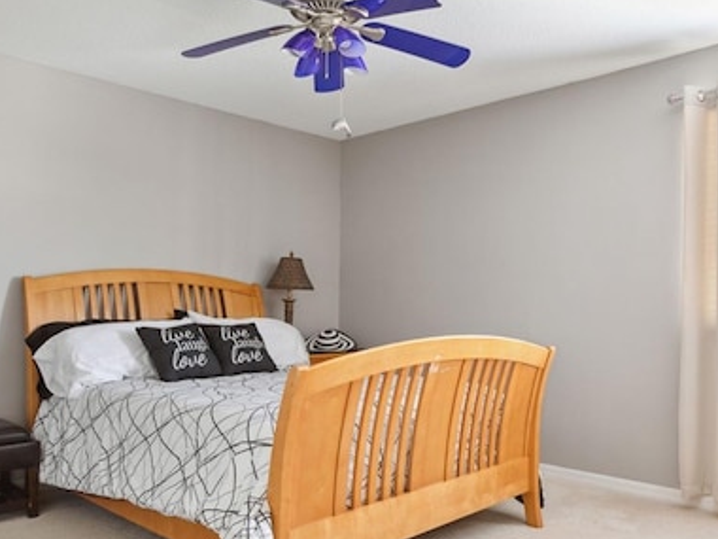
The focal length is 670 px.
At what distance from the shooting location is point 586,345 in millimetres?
3842

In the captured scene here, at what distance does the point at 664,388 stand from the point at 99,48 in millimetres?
3473

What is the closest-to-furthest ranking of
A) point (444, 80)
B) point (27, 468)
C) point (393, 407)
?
point (393, 407)
point (27, 468)
point (444, 80)

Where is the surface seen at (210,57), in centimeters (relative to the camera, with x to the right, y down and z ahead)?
(-78, -112, 372)

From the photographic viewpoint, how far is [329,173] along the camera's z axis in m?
5.44

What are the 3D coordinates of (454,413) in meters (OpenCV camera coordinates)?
(0.39, 0.58, 2.65)

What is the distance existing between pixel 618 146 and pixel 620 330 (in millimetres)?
1037

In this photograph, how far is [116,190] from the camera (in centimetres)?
421

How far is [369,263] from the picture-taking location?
204 inches

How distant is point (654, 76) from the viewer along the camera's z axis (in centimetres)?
364

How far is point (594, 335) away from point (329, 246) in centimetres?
232

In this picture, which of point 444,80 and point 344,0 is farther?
point 444,80

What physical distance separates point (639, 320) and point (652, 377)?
1.05ft

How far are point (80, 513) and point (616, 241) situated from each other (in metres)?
3.19

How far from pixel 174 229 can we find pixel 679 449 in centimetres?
329

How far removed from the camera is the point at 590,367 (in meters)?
3.81

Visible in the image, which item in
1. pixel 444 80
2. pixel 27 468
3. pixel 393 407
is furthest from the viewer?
pixel 444 80

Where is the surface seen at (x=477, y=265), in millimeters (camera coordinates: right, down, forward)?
(794, -20, 4440)

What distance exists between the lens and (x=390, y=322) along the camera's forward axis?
5006 mm

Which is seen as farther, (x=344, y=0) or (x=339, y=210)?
(x=339, y=210)

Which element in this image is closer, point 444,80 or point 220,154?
point 444,80

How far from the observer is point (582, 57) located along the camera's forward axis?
359cm

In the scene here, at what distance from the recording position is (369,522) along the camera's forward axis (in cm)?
232
